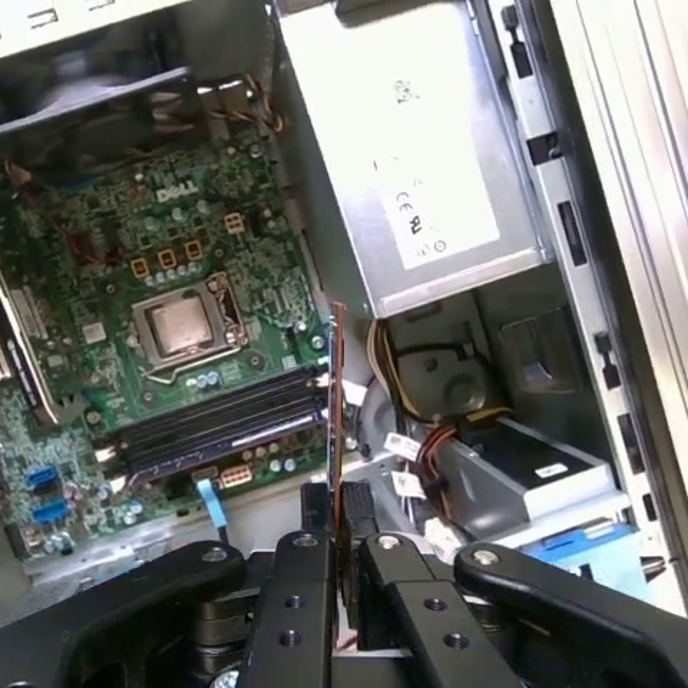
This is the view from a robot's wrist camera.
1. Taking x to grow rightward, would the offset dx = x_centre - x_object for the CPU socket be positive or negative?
positive
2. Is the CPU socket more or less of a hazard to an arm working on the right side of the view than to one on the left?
less
